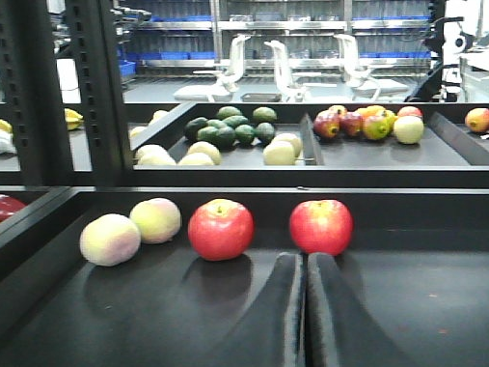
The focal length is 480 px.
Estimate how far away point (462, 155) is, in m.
1.25
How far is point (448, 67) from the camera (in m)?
2.27
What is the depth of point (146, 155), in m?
1.01
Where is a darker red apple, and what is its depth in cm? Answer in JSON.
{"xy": [319, 223], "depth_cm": 71.6}
